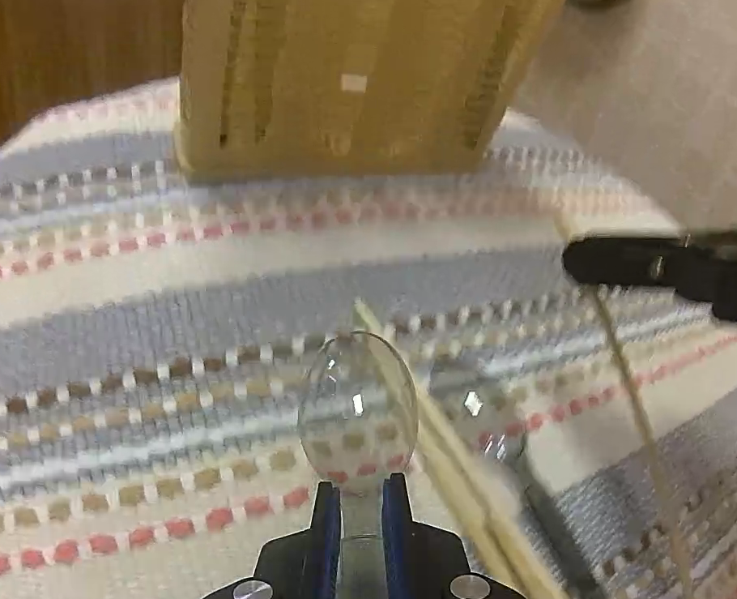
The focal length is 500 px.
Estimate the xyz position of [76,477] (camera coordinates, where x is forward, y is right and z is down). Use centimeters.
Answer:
(13.4, -9.5, 5.5)

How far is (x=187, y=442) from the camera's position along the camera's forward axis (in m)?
0.153

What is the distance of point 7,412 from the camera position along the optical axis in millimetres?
140

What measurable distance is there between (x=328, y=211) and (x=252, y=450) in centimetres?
13.0

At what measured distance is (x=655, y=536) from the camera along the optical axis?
17.3 cm

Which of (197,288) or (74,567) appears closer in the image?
(74,567)

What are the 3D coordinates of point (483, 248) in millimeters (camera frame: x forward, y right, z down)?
(259, 61, -28)

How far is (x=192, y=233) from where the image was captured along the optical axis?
21.5 centimetres

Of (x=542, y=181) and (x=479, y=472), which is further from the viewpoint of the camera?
(x=542, y=181)

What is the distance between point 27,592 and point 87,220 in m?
0.162

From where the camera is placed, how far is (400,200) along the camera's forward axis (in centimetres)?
26.7

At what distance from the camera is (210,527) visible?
5.40 inches

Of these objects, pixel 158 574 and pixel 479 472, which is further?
pixel 479 472

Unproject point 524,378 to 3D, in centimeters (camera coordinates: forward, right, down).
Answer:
(20.9, 6.8, 3.3)

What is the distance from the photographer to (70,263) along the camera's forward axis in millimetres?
187

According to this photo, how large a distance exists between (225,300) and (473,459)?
11.5 centimetres

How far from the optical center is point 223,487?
0.147 metres

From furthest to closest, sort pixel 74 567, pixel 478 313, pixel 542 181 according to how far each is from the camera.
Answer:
pixel 542 181 > pixel 478 313 > pixel 74 567

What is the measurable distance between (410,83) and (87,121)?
18.8 centimetres

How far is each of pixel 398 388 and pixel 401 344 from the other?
0.024 m

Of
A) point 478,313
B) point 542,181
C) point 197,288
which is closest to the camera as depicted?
point 197,288

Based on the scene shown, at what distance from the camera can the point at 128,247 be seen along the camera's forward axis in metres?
0.201

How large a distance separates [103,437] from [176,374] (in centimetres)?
3.6
